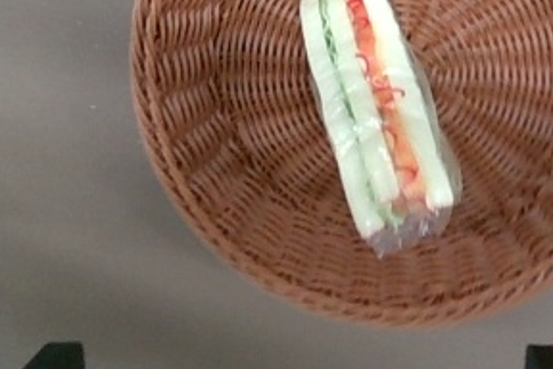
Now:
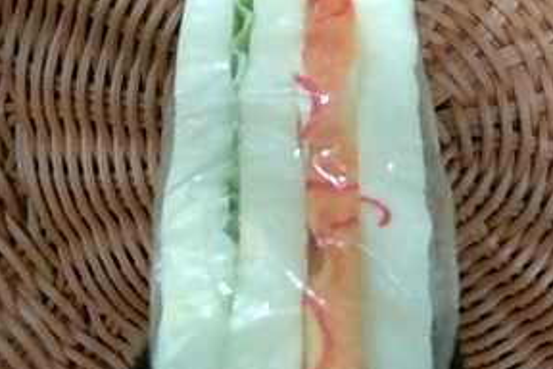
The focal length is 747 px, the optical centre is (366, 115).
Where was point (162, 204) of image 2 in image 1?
[328, 113]
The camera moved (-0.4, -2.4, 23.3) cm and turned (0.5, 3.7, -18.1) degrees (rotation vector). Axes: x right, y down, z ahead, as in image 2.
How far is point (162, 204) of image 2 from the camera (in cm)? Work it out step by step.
Same point in image 1: (328, 113)
Lens distortion: small
Corrected for the turn = (328, 113) rotated by (-0.5, -3.7, 18.1) degrees = (282, 100)
Disparity in x = 282 - 162 = 120 px
Pixels from centre = 282 - 366 = -84 px
Depth = (focal length · move right - pixels from centre · move ahead) / disparity = (747 · (-0.4) - (-84) · 23.3) / 120 = (-298.8 - (-1957.2)) / 120 = 1658.4 / 120 = 13.8 cm
